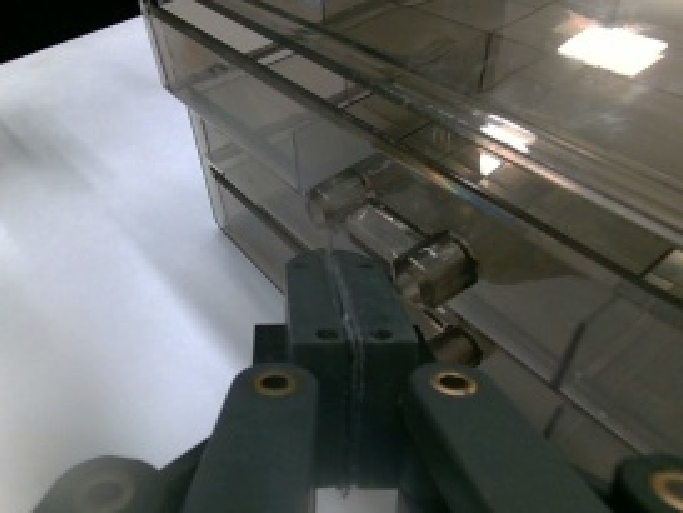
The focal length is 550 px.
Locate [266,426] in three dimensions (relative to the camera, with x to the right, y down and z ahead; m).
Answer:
(-0.009, 0.019, 0.062)

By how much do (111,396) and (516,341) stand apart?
0.471ft

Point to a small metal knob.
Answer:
(404,256)

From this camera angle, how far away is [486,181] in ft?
0.25

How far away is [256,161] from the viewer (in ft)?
0.55

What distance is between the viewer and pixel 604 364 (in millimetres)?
73

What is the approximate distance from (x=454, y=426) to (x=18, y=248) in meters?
0.23

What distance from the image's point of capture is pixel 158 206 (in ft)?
0.82

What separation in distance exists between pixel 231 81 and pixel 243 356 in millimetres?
94

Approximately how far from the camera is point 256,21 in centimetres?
11.4

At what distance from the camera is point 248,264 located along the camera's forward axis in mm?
220

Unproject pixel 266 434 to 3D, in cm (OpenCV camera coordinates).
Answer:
(-0.8, 2.0, 6.0)

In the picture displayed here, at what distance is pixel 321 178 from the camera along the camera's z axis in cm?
12.0

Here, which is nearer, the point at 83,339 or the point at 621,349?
the point at 621,349

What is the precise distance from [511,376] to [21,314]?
0.19m

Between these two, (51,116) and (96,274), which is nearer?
(96,274)

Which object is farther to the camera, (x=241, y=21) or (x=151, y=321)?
(x=151, y=321)

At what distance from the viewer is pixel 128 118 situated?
1.007 ft
